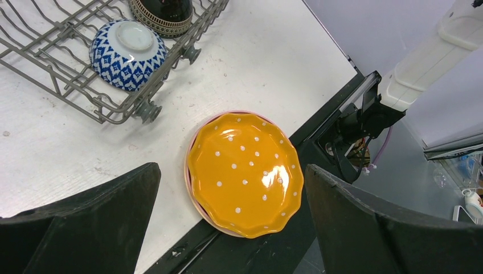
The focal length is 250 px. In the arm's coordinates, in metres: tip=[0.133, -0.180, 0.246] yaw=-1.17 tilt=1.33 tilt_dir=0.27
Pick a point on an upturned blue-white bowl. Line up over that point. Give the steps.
Upturned blue-white bowl: at (128, 54)
Spot straight below the gripper: (156, 212)
Error right in the image: about -0.078 m
Error up in the image: about 0.200 m
Image right, in the arm's axes = (cos(yaw), sin(yaw)) = (cos(-1.17), sin(-1.17)) = (0.390, -0.921)
Image up, in the arm's axes = (-sin(yaw), cos(yaw)) = (0.921, 0.390)
Move = error right * image right + error up * image up = -0.078 * (0.390, -0.921) + 0.200 * (0.921, 0.390) = (0.154, 0.150) m
New position = tip + move = (0.133, -0.180) + (0.154, 0.150) = (0.287, -0.030) m
Distance to move = sqrt(0.154^2 + 0.150^2) = 0.215 m
Lined up before moving (within 0.02 m)? 0.215 >= 0.02, so no
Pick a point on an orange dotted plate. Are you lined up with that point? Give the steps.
Orange dotted plate: at (245, 170)
Spot straight below the gripper: (156, 212)
Error right in the image: about 0.122 m
Error up in the image: about 0.069 m
Image right, in the arm's axes = (cos(yaw), sin(yaw)) = (cos(-1.17), sin(-1.17)) = (0.390, -0.921)
Image up, in the arm's axes = (-sin(yaw), cos(yaw)) = (0.921, 0.390)
Move = error right * image right + error up * image up = 0.122 * (0.390, -0.921) + 0.069 * (0.921, 0.390) = (0.111, -0.085) m
New position = tip + move = (0.133, -0.180) + (0.111, -0.085) = (0.244, -0.265) m
Distance to move = sqrt(0.111^2 + (-0.085)^2) = 0.140 m
Lined up (within 0.02 m)? 0.140 >= 0.02, so no
